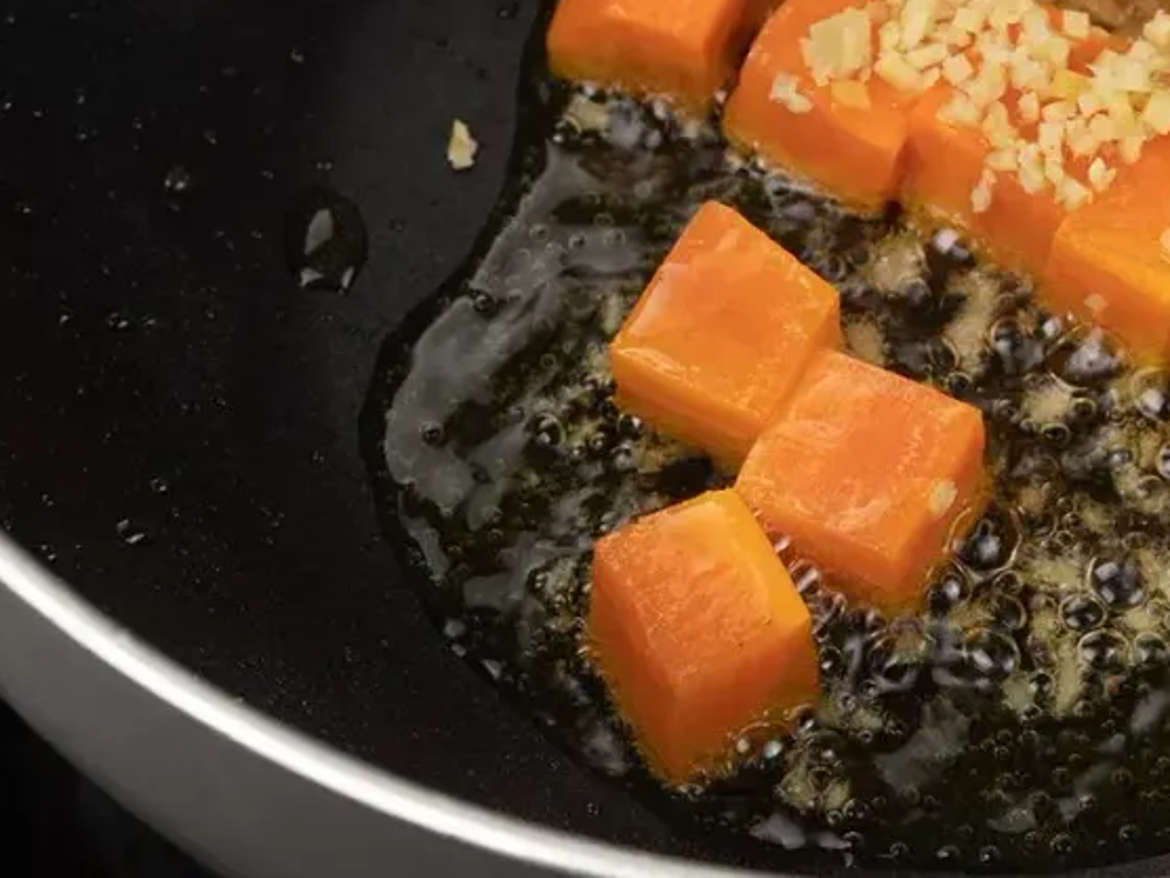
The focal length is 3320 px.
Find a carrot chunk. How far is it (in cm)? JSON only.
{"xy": [697, 632], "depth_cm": 35.4}
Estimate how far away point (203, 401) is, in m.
0.38
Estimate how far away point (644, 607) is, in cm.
35.6
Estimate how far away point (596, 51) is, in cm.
40.7
